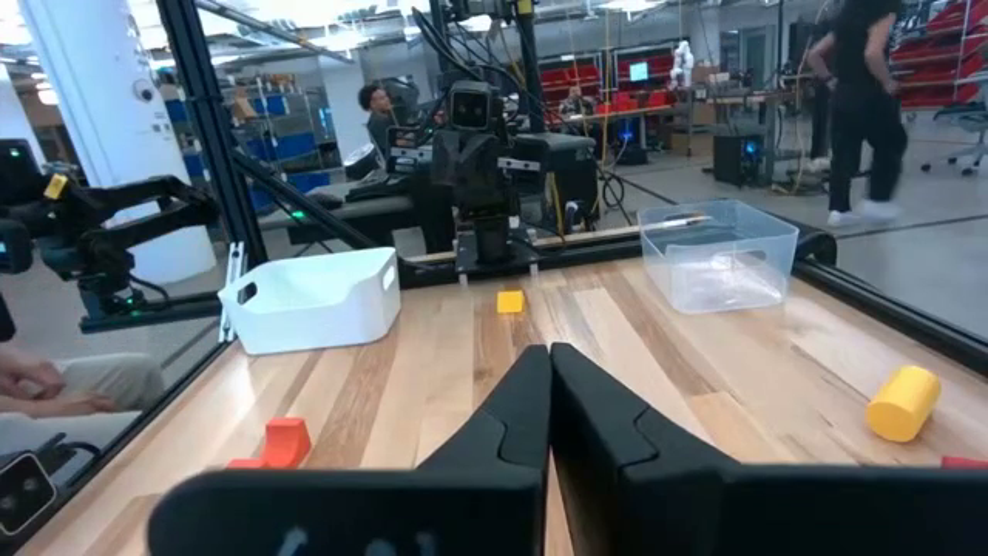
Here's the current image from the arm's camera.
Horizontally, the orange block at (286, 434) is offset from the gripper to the left.
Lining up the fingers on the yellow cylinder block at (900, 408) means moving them 254mm right and 138mm down.
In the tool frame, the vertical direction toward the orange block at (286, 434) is down.
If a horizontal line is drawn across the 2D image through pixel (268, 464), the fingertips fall above it.
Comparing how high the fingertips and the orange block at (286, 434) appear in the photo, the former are higher.
